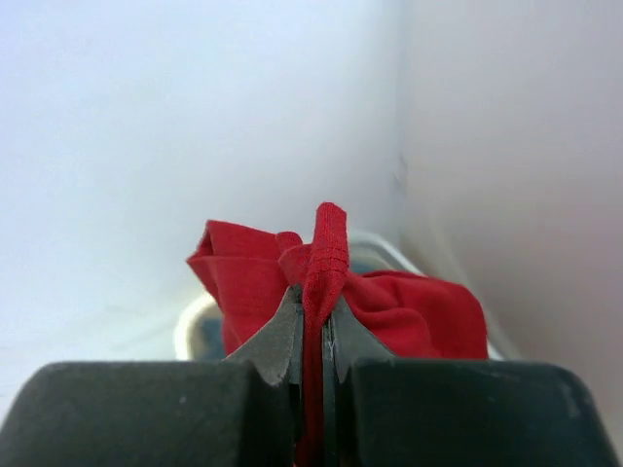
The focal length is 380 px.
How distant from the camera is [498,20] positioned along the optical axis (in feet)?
0.77

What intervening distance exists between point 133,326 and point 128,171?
20.4 cm

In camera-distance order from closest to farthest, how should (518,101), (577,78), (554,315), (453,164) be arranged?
(577,78), (518,101), (554,315), (453,164)

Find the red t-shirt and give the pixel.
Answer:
(418,311)

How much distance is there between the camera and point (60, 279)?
0.35 meters

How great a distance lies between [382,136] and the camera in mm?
371

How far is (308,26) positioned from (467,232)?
0.22 metres

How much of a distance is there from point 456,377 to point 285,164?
0.33 meters

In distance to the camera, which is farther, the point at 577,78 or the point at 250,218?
the point at 250,218

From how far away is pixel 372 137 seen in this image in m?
0.37

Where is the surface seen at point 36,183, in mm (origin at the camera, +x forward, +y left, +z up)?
(287, 212, 40)

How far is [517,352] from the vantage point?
13.65 inches

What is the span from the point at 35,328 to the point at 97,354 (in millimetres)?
78

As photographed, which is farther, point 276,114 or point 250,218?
point 250,218

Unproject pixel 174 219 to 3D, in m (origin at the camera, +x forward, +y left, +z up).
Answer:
(0.353, 0.131, 0.015)

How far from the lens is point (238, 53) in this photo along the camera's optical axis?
0.898 ft

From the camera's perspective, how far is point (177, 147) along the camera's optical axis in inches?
12.08

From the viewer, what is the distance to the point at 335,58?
30.1 cm
